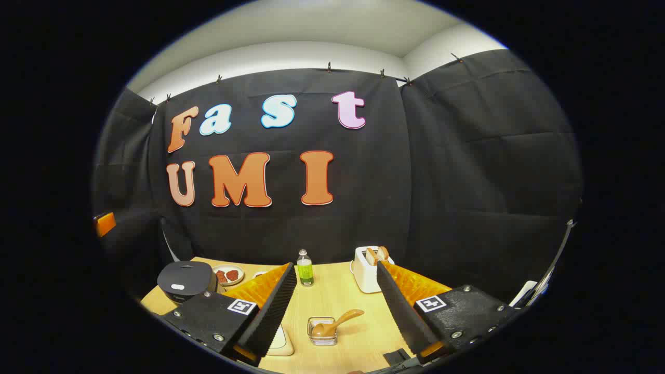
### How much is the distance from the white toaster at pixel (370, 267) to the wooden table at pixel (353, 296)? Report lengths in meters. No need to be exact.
Approximately 0.17 meters.

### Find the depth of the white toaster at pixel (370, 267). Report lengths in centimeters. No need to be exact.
Close to 53 centimeters.

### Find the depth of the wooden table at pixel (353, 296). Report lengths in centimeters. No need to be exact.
53 centimeters, roughly.

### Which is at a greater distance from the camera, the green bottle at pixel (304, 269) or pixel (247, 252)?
Pixel (247, 252), I'd say.

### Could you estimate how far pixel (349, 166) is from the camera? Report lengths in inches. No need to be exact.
Close to 34 inches.

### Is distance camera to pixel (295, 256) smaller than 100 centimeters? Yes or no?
Yes

